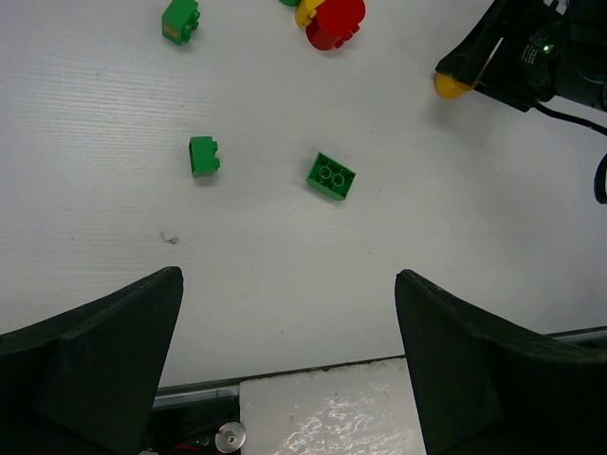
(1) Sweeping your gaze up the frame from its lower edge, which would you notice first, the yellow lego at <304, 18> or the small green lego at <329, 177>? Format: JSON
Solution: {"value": "the small green lego"}
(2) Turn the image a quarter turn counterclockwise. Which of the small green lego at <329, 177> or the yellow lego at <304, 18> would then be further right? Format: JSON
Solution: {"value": "the small green lego"}
